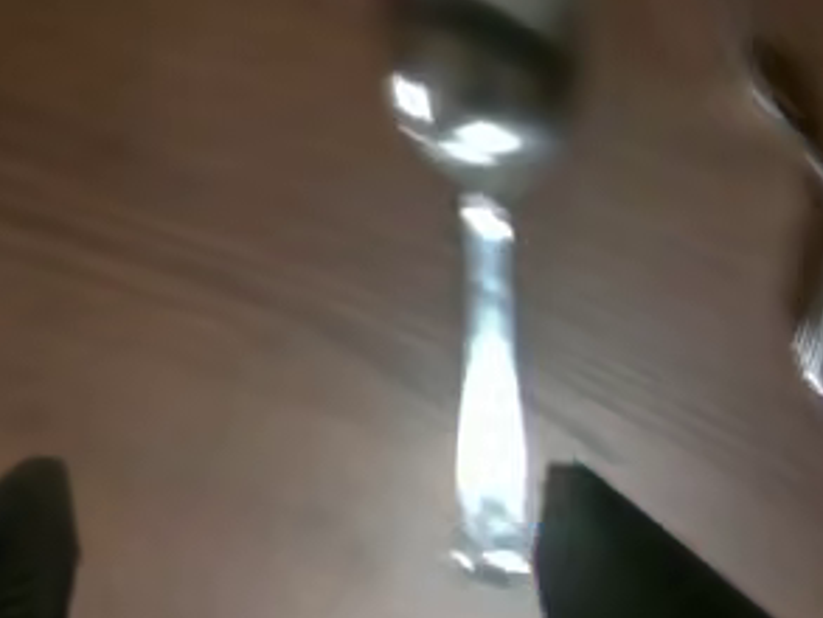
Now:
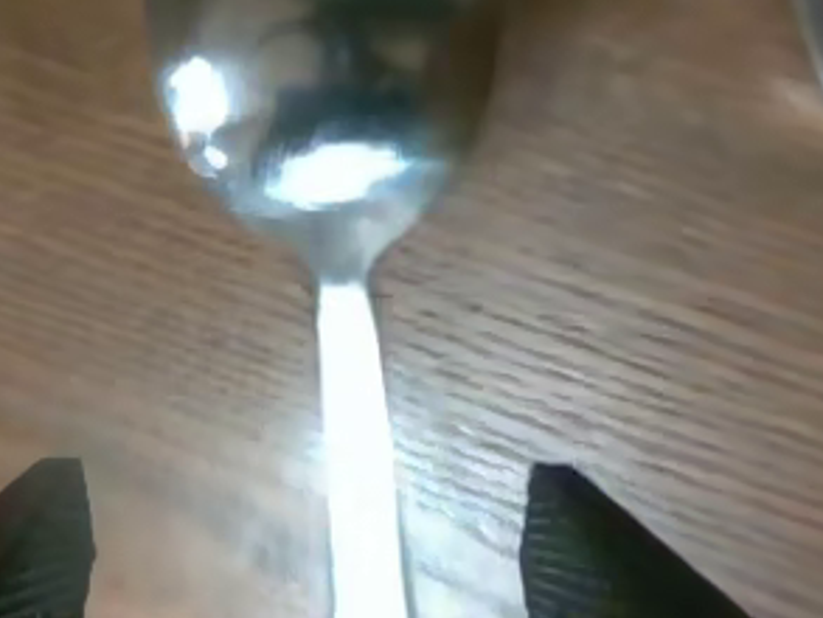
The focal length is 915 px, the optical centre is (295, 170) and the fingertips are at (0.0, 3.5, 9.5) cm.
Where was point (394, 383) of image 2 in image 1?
[508, 274]
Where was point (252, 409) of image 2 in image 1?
[419, 290]
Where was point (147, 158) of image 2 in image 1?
[375, 134]
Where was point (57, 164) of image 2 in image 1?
[321, 137]
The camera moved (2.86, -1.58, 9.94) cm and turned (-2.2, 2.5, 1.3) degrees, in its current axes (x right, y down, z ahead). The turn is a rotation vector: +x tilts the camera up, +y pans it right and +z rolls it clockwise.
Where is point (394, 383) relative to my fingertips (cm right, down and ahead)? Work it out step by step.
Match in image 1: (508, 274)
Lens distortion: small
Corrected for the turn = (508, 274) rotated by (2.2, -2.5, -1.3) degrees = (468, 233)
Shift in y = 233 - 383 = -150 px
Pixels from centre = 233 - 170 = 63 px
Depth = (focal length * move down - pixels from centre * move ahead) / shift = (915 * (-1.58) - 63 * 9.94) / (-150) = (-1445.7 - 626.22) / (-150) = -2071.92 / (-150) = 13.8 cm
Right of the camera = (x - centre x) * depth / focal length = (394 - 295) * 13.8 / 915 = 1.5 cm
Down from the camera = (y - centre y) * depth / focal length = (383 - 170) * 13.8 / 915 = 3.2 cm
Offset = (right, down, depth) - fingertips = (1.5, 3.2, 13.8) - (0.0, 3.5, 9.5) = (1.5, -0.3, 4.3) cm
Between the fingers? no
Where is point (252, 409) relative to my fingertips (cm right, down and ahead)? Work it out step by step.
Match in image 1: (419, 290)
Lens distortion: small
Corrected for the turn = (419, 290) rotated by (2.2, -2.5, -1.3) degrees = (380, 252)
Shift in y = 252 - 409 = -157 px
Pixels from centre = 252 - 170 = 82 px
Depth = (focal length * move down - pixels from centre * move ahead) / shift = (915 * (-1.58) - 82 * 9.94) / (-157) = (-1445.7 - 815.08) / (-157) = -2260.78 / (-157) = 14.4 cm
Right of the camera = (x - centre x) * depth / focal length = (252 - 295) * 14.4 / 915 = -0.7 cm
Down from the camera = (y - centre y) * depth / focal length = (409 - 170) * 14.4 / 915 = 3.8 cm
Offset = (right, down, depth) - fingertips = (-0.7, 3.8, 14.4) - (0.0, 3.5, 9.5) = (-0.7, 0.3, 4.9) cm
Between the fingers? no
